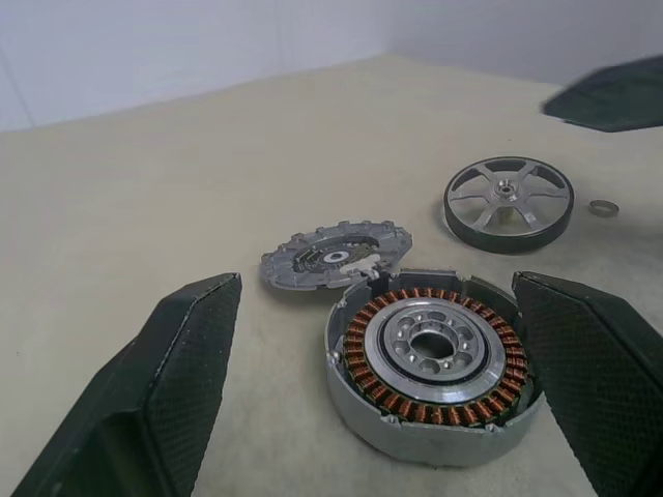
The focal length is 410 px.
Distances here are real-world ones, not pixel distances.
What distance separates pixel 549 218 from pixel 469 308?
9.0cm

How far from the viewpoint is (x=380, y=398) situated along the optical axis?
0.411ft

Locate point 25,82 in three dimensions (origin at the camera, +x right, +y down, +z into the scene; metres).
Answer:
(-0.316, -0.174, 0.415)

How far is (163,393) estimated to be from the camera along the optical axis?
6.0 cm

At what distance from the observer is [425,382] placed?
0.420 feet

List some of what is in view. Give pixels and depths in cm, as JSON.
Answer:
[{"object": "housing", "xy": [434, 362], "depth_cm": 13.3}]

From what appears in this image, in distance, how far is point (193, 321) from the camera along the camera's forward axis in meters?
0.071

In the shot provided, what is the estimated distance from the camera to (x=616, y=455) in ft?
0.213

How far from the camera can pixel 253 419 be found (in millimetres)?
139

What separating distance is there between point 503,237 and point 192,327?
17.7 centimetres

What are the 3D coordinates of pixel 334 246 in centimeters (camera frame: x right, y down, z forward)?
(0.1, -0.2, 21.2)

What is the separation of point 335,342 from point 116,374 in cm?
9.4

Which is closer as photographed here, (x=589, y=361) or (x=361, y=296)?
(x=589, y=361)

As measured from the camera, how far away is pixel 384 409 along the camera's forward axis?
0.121 m

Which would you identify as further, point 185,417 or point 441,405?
point 441,405

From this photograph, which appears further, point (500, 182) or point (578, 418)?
point (500, 182)

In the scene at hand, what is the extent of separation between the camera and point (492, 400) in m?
0.123

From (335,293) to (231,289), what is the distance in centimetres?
9.9
